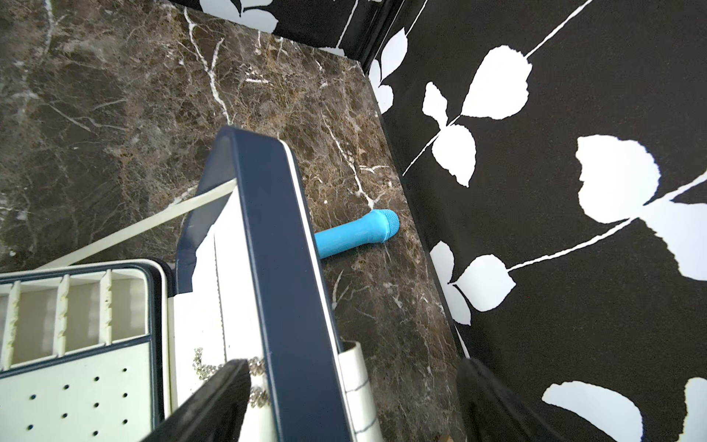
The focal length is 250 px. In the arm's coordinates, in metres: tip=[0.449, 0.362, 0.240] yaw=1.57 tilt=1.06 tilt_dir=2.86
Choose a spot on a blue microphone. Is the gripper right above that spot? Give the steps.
Blue microphone: pixel (376, 226)
Going straight down, the gripper lands at: (351, 368)
Offset right in the image ~ 0.120 m
Offset up in the image ~ 0.179 m
Image right, in the arm's axes = (cos(yaw), sin(yaw)) = (cos(1.57), sin(1.57)) = (0.001, 1.000)
Image up, in the arm's axes = (-sin(yaw), cos(yaw)) = (-1.000, 0.001)
Move = offset right * image right + offset up * image up = 0.120 * (0.001, 1.000) + 0.179 * (-1.000, 0.001) = (-0.179, 0.120) m
Target = tip + move = (0.449, 0.362) + (-0.179, 0.120) = (0.270, 0.482) m
Distance to move = sqrt((-0.179)**2 + 0.120**2) = 0.216 m
Lined up (within 0.02 m)? 0.216 >= 0.02, so no
